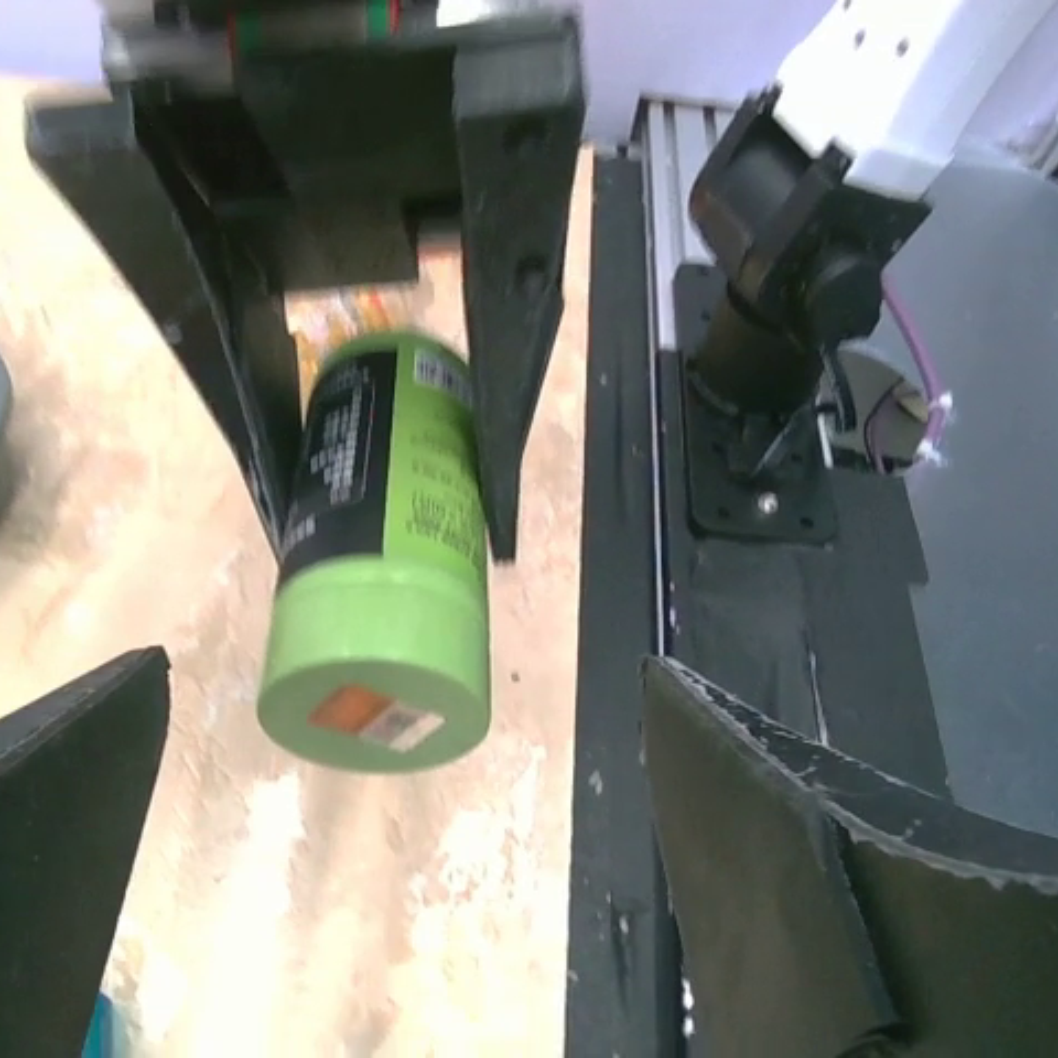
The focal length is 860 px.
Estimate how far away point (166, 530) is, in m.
0.401
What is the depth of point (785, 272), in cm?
34.9
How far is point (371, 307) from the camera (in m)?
0.435
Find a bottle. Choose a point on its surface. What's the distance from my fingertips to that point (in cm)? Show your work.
Where the fingertips would meet: pixel (400, 678), depth ≈ 14.8 cm
Bottle: pixel (382, 563), depth ≈ 17.6 cm
Ahead = object depth - fingertip depth = 17.6 - 14.8 = 2.8 cm
Right of the fingertips ≈ -0.5 cm
Down from the fingertips ≈ -1.9 cm
Straight-line distance = √(ahead² + right² + down²) = √(2.8² + (-0.5)² + (-1.9)²) = 3.4 cm
